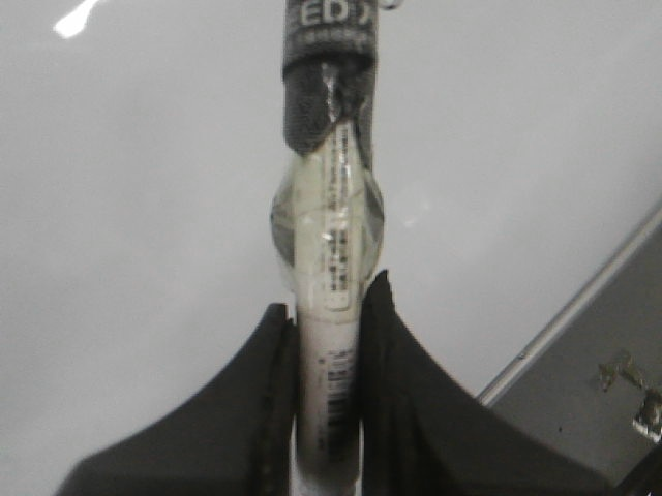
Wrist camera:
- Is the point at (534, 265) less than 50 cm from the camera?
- Yes.
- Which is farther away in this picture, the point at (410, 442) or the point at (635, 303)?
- The point at (635, 303).
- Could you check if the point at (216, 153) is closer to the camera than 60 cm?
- Yes.
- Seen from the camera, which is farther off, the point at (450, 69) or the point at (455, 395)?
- The point at (450, 69).
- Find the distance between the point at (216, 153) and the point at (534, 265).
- 23.8 cm.
